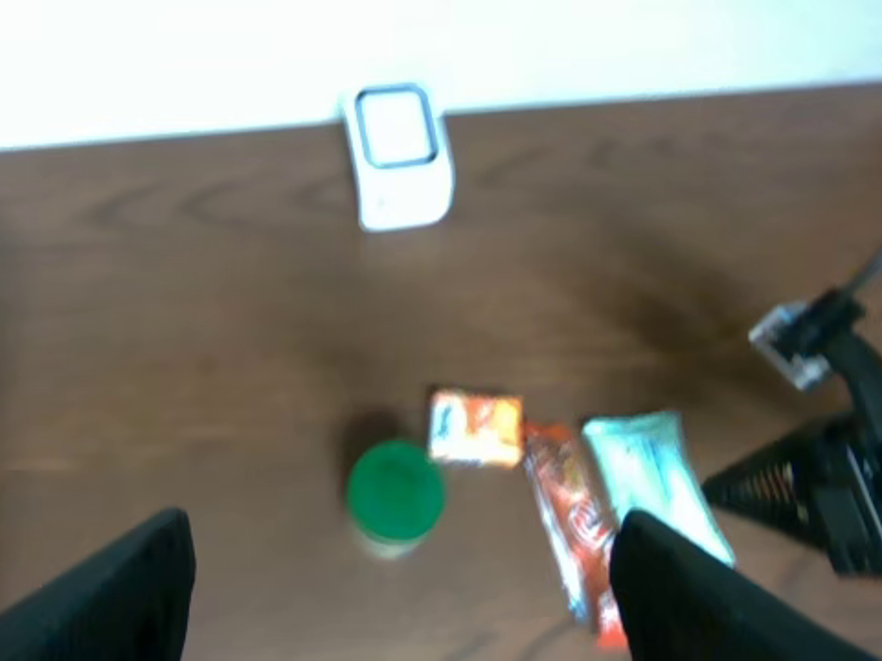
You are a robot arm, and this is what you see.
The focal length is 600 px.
Operator: the move from the orange packet at pixel (576,520) to the teal packet at pixel (638,448) in camera left/right, up/down, forward/back? Answer in centimetres.
Robot: 5.7 centimetres right, 5.2 centimetres up and 1.9 centimetres forward
Operator: Is the green-lidded jar wider than 10 centimetres in width?
Robot: No
Operator: To end up at the green-lidded jar, should the orange packet at pixel (576,520) be nudged left or right?
Robot: Left
